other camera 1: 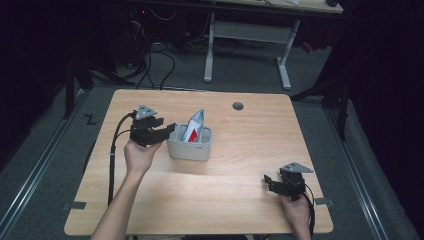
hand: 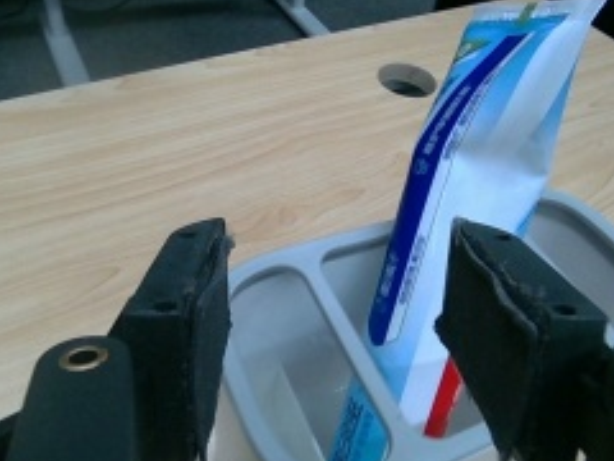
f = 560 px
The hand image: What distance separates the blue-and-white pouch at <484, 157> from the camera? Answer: 16.8 centimetres.
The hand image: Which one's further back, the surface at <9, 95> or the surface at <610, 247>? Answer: Farther: the surface at <9, 95>
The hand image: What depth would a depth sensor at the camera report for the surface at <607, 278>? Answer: About 20.4 centimetres.
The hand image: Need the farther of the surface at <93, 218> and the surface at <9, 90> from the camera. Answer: Probably the surface at <9, 90>.
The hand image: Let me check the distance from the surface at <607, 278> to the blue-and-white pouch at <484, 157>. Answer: Straight line: 7.7 centimetres.
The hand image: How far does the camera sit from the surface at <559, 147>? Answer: Somewhere near 42.6 centimetres.
